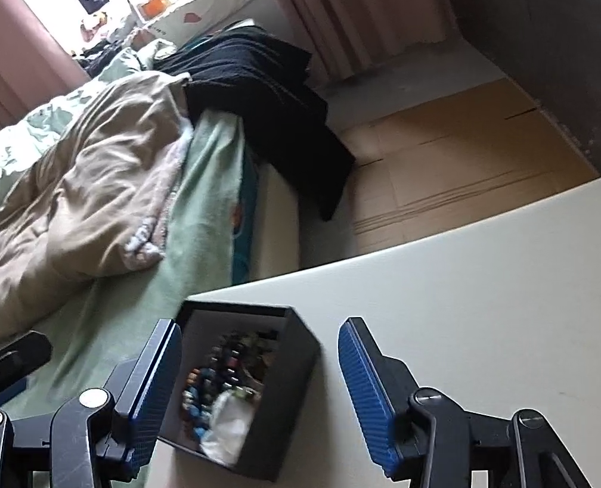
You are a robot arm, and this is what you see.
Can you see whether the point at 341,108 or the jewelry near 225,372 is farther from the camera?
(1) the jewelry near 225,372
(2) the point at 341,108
(2) the point at 341,108
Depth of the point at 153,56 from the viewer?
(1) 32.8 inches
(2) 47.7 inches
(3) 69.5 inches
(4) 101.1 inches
(2) 47.7 inches
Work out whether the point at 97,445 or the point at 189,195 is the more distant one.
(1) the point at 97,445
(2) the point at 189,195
(2) the point at 189,195
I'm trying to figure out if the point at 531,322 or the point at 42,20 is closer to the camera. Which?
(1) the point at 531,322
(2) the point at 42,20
(1) the point at 531,322
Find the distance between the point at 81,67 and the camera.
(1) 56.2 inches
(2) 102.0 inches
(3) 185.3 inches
(1) 56.2 inches
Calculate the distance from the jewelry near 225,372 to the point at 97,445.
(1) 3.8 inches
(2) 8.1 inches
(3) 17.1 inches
(2) 8.1 inches
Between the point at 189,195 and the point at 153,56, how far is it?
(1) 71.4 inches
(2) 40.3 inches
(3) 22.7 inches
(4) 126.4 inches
(2) 40.3 inches
